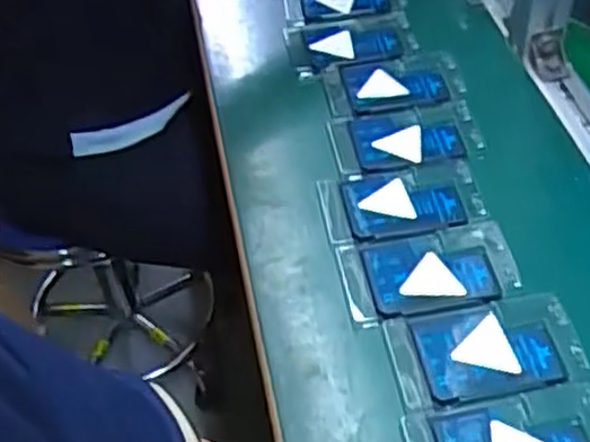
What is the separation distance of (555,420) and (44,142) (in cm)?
68.3

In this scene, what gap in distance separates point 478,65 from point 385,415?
430 millimetres

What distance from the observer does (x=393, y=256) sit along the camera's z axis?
2.041ft

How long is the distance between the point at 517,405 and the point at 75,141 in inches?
24.28

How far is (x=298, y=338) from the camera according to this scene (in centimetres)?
58.5

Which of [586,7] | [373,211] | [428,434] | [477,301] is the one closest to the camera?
[428,434]

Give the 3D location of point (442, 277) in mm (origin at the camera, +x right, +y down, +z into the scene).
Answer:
(111, 43, 608)

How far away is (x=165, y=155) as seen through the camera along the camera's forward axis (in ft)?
3.16

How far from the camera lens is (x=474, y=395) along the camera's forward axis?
53.5 centimetres

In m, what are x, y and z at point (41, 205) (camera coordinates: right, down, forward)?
(-0.327, -0.020, 1.034)

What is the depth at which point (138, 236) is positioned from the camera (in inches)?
40.05

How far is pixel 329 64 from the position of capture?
800mm

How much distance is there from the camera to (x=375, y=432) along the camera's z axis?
1.732 ft

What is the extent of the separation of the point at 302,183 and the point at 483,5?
29.5 centimetres

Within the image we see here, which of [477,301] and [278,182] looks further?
[278,182]

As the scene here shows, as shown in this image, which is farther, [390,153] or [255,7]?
[255,7]

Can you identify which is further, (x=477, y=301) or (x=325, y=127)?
(x=325, y=127)

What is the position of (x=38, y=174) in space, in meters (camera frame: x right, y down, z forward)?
(-0.319, -0.058, 1.000)

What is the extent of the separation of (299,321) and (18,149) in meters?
0.55

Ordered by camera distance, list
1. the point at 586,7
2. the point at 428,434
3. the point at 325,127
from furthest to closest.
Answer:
the point at 586,7, the point at 325,127, the point at 428,434

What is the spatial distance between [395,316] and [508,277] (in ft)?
0.30

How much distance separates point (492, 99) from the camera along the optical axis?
0.81 metres

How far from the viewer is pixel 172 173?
962mm
